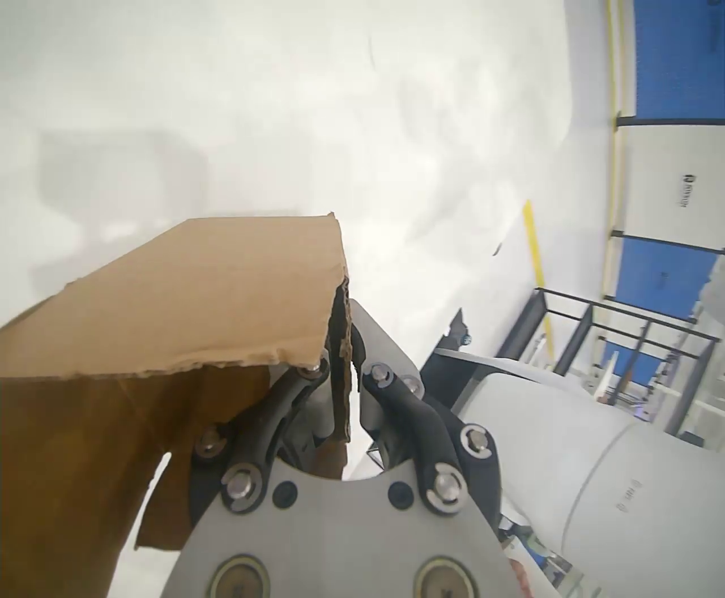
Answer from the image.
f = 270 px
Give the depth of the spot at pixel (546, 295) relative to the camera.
About 227.7 centimetres from the camera.

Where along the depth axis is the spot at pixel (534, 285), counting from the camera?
Roughly 210.9 centimetres from the viewpoint.

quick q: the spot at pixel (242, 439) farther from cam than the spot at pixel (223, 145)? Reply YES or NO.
NO

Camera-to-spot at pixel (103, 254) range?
Close to 12.5 centimetres.

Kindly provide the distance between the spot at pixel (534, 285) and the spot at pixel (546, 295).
I get 29.2 centimetres.

